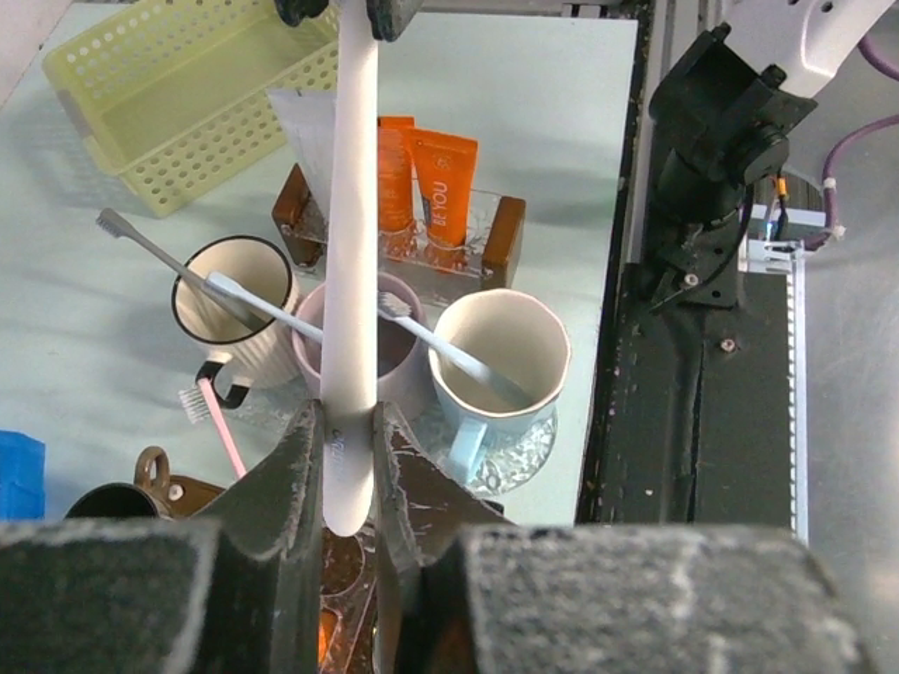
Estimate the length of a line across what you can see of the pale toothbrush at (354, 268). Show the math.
True size ≈ 1.1 cm
Edges: (327, 268), (377, 268)
Size in the image = 377 - 327 = 50 px
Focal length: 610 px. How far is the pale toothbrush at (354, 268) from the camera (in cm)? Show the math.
Distance from the camera = focal length × true size / size in the image = 610 × 1.1 / 50 = 13.4 cm
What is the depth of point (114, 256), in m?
0.600
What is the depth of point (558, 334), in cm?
36.0
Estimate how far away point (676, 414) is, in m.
0.436
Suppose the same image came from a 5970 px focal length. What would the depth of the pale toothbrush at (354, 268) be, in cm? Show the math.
Distance from the camera = focal length × true size / size in the image = 5970 × 1.1 / 50 = 131.3 cm
